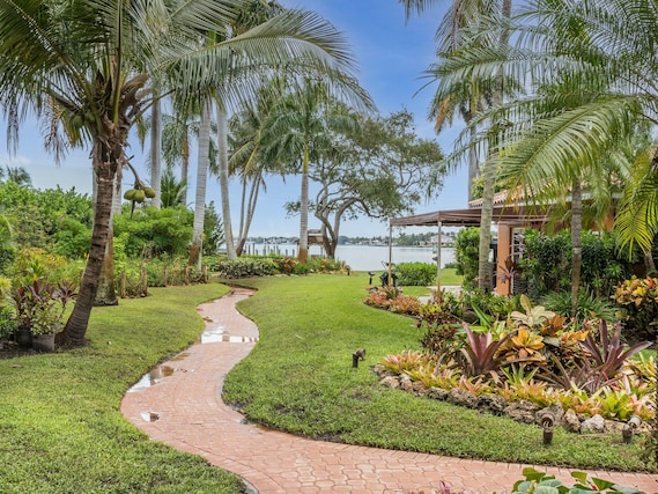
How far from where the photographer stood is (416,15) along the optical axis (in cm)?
1649

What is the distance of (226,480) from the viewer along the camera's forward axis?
405 centimetres

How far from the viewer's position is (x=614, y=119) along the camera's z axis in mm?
3917

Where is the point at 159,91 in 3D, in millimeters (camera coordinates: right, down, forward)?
(-2903, -2646, 8750)

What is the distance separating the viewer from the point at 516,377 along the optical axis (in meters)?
6.30

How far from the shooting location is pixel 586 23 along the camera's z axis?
5.25m

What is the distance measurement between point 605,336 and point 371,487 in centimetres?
430

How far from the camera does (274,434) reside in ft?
18.1

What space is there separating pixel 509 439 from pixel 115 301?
10.6m

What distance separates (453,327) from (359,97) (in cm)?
381

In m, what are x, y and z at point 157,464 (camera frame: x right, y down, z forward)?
(-1.43, 1.81, 4.28)

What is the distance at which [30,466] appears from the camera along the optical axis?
13.0 feet

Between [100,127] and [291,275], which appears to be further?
[291,275]

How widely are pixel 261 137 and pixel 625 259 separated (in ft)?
66.0

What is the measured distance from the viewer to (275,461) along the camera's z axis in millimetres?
4742

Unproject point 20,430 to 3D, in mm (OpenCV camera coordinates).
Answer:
(-2820, 1679, 4645)

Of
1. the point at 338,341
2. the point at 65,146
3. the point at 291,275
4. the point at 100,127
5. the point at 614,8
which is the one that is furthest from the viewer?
the point at 291,275

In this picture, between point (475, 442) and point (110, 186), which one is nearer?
point (475, 442)

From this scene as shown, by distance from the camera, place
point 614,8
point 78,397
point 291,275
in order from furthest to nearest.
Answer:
1. point 291,275
2. point 78,397
3. point 614,8

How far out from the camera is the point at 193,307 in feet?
49.2

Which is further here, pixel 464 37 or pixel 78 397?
pixel 464 37

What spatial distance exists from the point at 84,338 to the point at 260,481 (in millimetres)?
5848

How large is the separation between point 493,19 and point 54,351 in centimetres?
808
